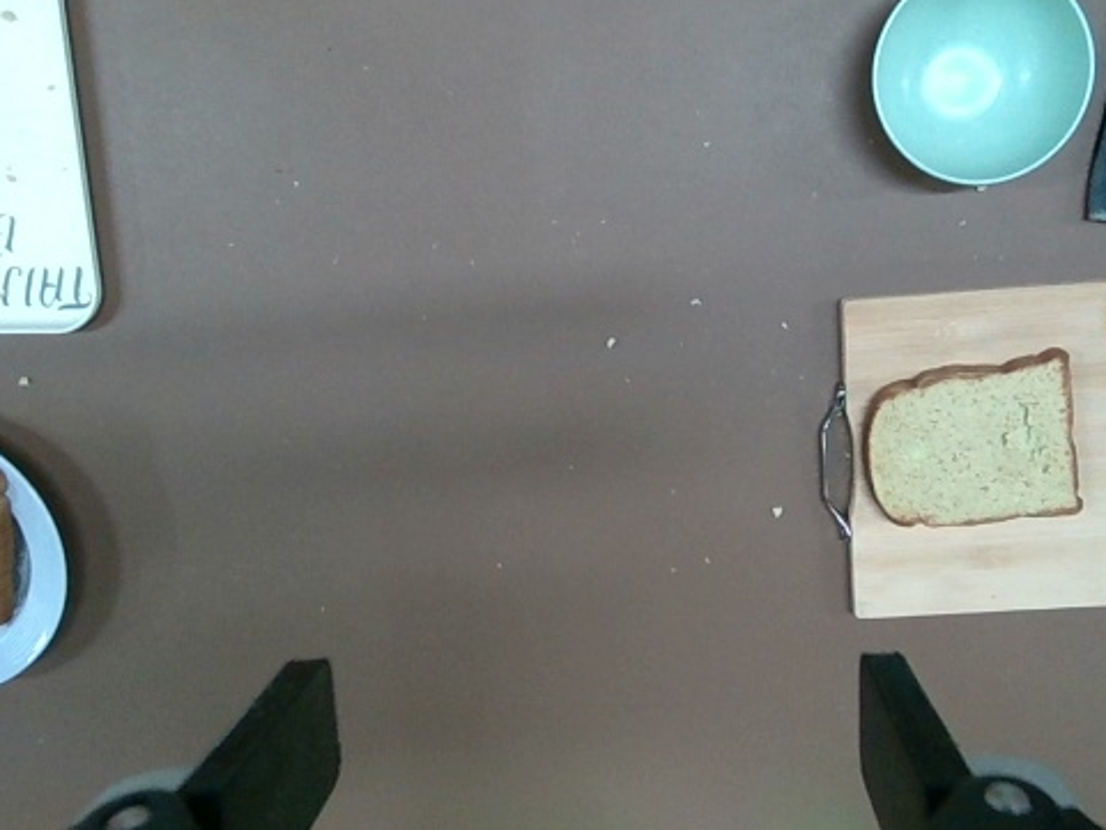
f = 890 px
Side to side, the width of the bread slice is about 0.141 m.
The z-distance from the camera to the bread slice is 0.620 m.
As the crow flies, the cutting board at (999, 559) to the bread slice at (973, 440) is 0.092 m.
